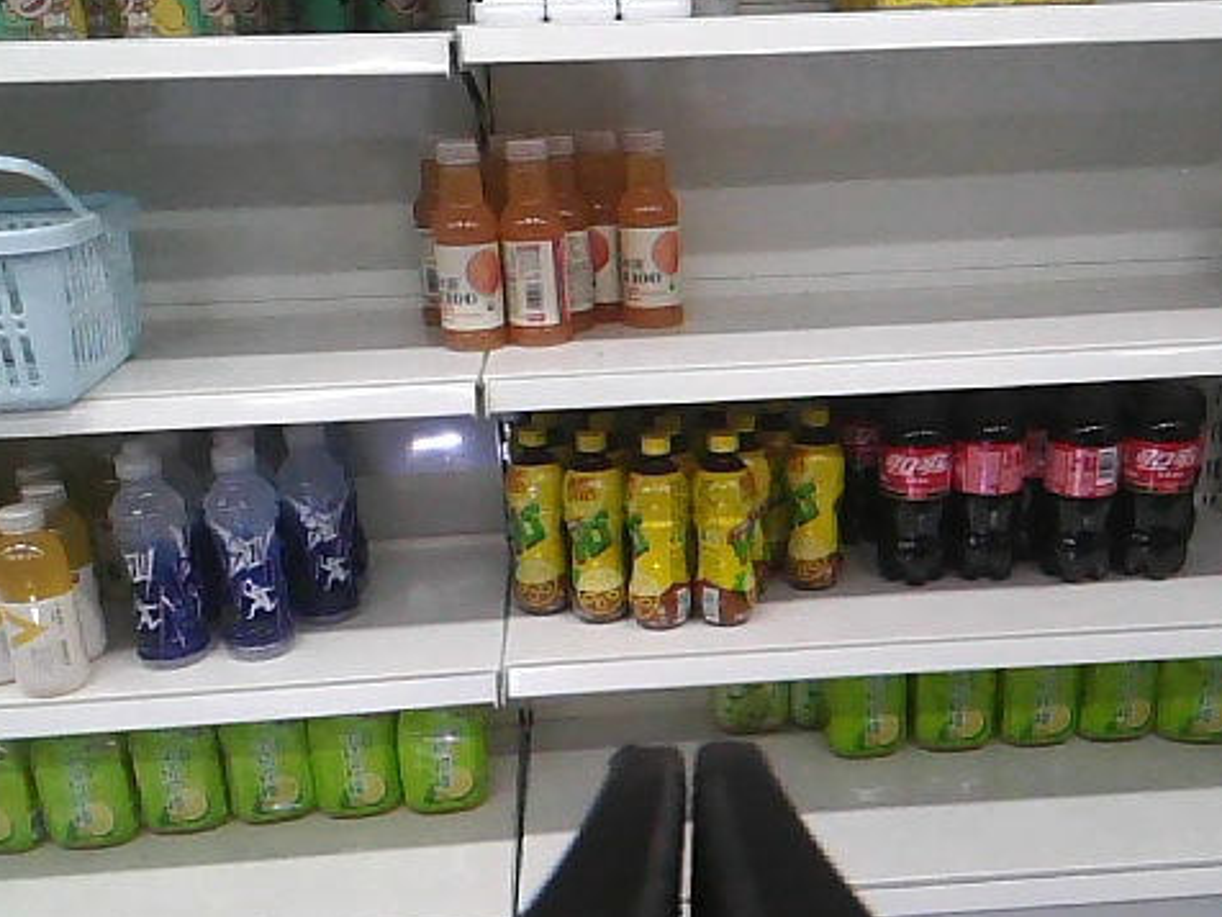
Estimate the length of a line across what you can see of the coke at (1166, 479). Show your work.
Physical size ~ 7.7 cm
Opposite edges: (1123, 475), (1195, 483)
Apparent size = sqrt((1195 - 1123)**2 + (483 - 475)**2) = 72 px
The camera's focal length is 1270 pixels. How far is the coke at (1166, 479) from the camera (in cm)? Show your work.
Depth = focal length * physical size / apparent size = 1270 * 7.7 / 72 = 135.8 cm
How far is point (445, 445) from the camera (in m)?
1.536
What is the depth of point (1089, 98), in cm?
144.9
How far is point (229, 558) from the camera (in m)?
1.258
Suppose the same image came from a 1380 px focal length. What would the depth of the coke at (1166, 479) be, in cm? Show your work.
Depth = focal length * physical size / apparent size = 1380 * 7.7 / 72 = 147.6 cm
